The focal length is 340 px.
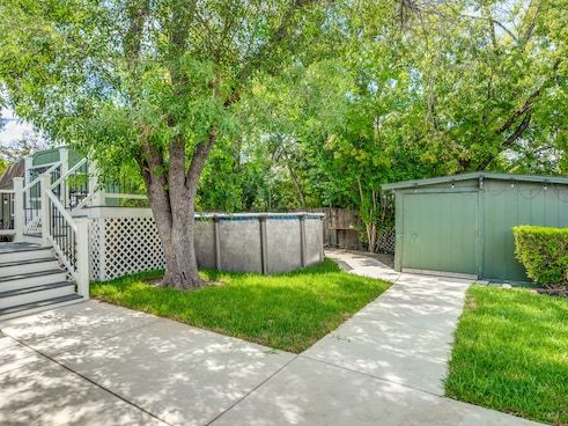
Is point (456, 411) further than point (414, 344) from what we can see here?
No

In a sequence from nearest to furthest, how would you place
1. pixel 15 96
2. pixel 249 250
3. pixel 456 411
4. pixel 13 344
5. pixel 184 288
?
pixel 456 411 < pixel 13 344 < pixel 15 96 < pixel 184 288 < pixel 249 250

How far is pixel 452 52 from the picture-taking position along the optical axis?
251 inches

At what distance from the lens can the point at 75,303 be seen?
15.7ft

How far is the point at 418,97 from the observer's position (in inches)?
394

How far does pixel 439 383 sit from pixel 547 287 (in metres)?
4.67

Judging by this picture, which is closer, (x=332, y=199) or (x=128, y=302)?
(x=128, y=302)

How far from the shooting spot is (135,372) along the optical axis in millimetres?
2788

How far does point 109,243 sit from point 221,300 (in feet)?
9.69

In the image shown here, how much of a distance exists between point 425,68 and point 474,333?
460 cm

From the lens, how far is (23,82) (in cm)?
419

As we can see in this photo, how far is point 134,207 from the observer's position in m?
6.72

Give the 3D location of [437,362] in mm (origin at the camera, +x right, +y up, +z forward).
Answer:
(1370, -1344, 3120)

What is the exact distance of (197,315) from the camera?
4.21 m

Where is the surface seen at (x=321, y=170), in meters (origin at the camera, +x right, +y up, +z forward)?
(1.19, 1.39, 11.20)

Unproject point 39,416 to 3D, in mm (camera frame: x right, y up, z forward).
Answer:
(-1629, -1353, 2132)

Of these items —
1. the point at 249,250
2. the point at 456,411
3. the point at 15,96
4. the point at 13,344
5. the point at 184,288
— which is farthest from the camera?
the point at 249,250

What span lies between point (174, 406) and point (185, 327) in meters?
1.68

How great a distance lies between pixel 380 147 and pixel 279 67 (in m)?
6.31

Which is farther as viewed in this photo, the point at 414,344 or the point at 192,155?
the point at 192,155

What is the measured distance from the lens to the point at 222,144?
234 inches

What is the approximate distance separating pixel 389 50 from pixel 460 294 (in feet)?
14.3

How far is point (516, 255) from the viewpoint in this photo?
20.9ft
